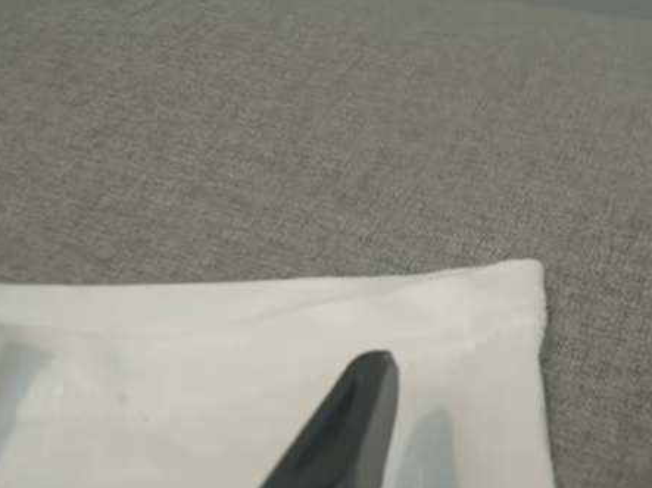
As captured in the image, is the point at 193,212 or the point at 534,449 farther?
the point at 193,212

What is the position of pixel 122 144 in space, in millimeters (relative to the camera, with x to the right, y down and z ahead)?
(-52, -26, 219)

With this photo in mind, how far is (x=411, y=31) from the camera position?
0.677 ft

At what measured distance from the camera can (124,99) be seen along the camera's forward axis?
0.233m

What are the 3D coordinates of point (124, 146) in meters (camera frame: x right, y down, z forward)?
(-0.051, -0.025, 0.217)

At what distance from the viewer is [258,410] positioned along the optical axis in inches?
5.92

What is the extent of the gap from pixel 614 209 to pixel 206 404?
3.64 inches

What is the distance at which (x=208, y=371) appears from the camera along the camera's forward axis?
16.0 cm

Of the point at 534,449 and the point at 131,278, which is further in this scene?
the point at 131,278

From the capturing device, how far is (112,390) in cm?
16.7

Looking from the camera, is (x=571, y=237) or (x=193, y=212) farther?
(x=193, y=212)

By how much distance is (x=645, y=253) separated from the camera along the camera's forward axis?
135mm

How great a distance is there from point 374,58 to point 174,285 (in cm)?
8.0

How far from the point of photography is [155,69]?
0.775 ft

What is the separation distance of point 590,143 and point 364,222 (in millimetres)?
54

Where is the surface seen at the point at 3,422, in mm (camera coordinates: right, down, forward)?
(-65, 38, 172)

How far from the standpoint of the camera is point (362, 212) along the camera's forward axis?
0.558 feet

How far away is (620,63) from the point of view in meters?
0.170

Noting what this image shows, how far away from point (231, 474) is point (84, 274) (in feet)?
0.230

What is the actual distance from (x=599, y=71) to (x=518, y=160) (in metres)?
0.034

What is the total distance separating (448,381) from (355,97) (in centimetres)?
8.8
